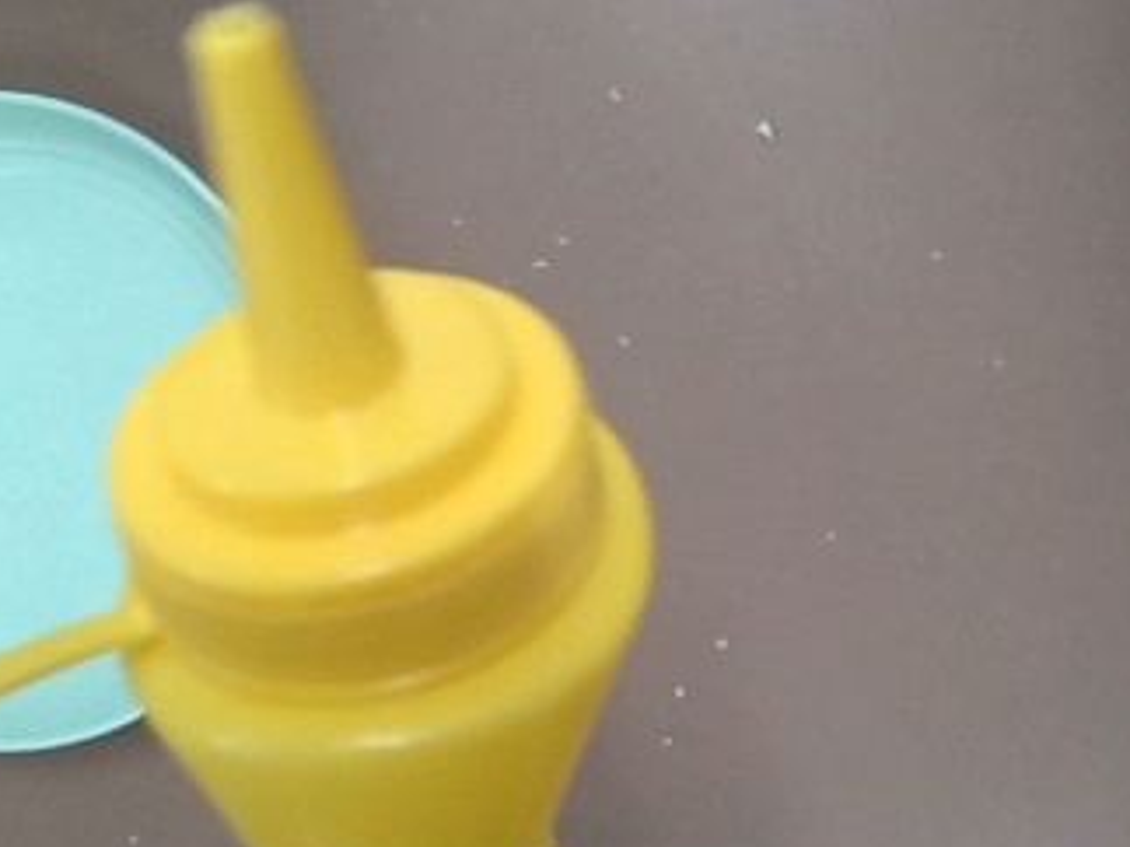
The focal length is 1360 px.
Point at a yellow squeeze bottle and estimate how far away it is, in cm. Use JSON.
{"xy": [386, 523], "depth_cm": 11.5}
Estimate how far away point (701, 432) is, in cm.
41.3
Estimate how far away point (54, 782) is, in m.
0.44
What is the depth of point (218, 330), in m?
0.13
